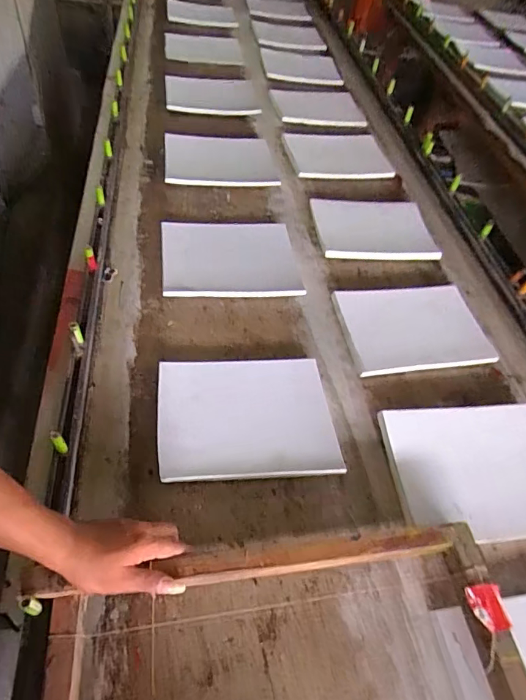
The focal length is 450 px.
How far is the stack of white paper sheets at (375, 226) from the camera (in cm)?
103.3
